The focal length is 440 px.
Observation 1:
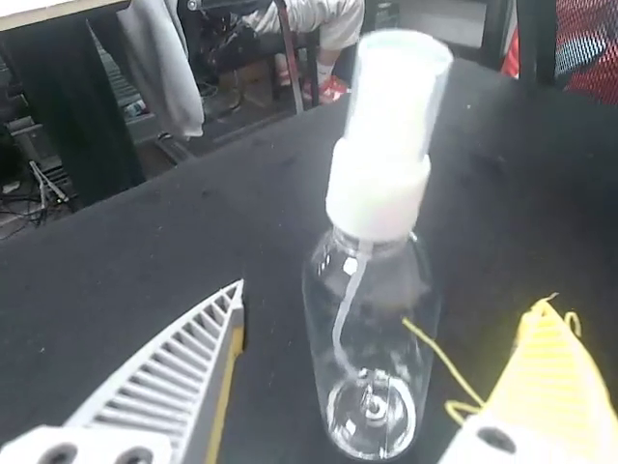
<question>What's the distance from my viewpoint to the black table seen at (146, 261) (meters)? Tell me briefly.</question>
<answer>Depth: 0.293 m.</answer>
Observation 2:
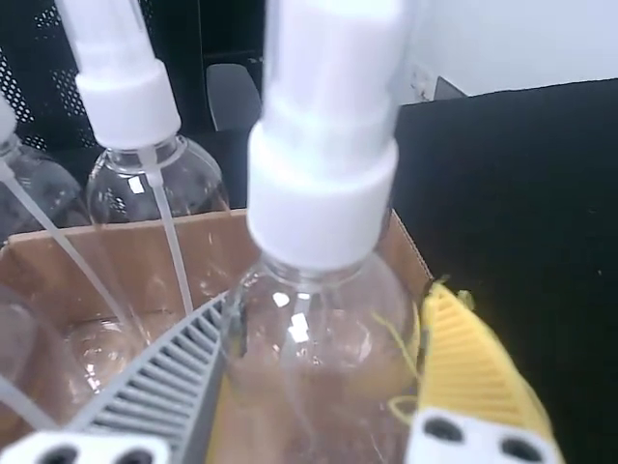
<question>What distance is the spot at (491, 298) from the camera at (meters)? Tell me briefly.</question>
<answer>The spot at (491, 298) sits about 0.226 m away.</answer>
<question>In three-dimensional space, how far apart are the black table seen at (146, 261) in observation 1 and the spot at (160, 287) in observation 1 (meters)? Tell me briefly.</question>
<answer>Somewhere around 0.031 m.</answer>
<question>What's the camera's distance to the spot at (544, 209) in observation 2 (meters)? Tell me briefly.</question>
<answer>Its depth is about 0.284 m.</answer>
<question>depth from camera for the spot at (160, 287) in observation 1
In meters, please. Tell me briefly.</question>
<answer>0.271 m, roughly.</answer>
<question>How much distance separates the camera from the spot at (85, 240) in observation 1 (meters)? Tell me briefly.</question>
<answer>About 0.322 m from the camera.</answer>
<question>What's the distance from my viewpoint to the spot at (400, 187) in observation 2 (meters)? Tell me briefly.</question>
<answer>About 0.313 m from the camera.</answer>
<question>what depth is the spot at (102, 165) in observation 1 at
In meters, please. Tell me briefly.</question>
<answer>Its depth is about 1.347 m.</answer>
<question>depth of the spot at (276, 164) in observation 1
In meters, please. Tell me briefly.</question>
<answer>Its depth is about 0.373 m.</answer>
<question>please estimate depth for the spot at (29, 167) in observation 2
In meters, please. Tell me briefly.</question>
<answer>That's 0.130 m.</answer>
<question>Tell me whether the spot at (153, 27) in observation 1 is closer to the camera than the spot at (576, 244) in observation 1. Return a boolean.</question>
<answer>false</answer>
